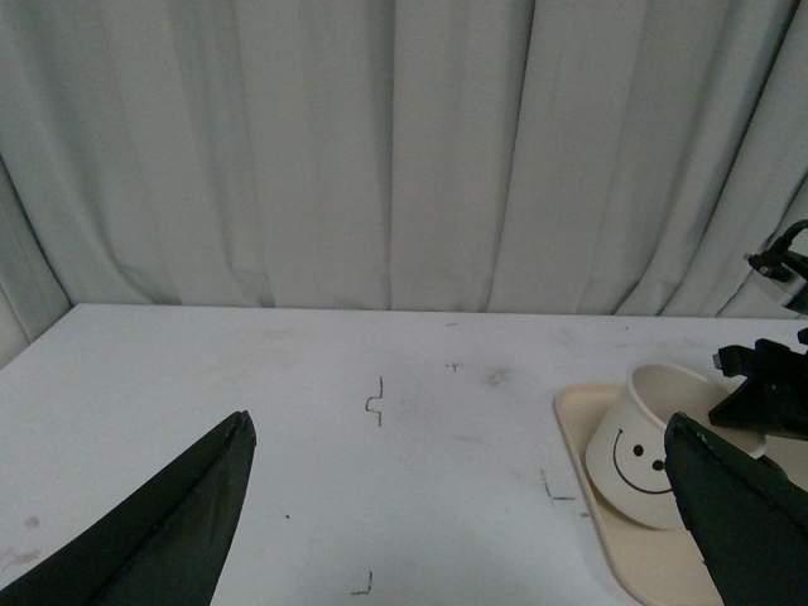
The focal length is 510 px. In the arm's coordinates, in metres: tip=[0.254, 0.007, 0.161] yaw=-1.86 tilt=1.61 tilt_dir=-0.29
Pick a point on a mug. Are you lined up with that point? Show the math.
Mug: at (626, 445)
Where the gripper would land, going straight down: below the image
Error right in the image ≈ 0.157 m
Error up in the image ≈ 0.193 m
Image right, in the arm's axes = (cos(yaw), sin(yaw)) = (cos(-1.86), sin(-1.86)) = (-0.285, -0.958)
Image up, in the arm's axes = (-sin(yaw), cos(yaw)) = (0.958, -0.285)
Move = error right × image right + error up × image up = 0.157 × (-0.285, -0.958) + 0.193 × (0.958, -0.285) = (0.140, -0.205) m
Goal = tip + move = (0.254, 0.007) + (0.140, -0.205) = (0.394, -0.198) m
Length of the move = √(0.140² + (-0.205)²) = 0.248 m
Lined up (within 0.02 m)? 0.248 ≥ 0.02, so no
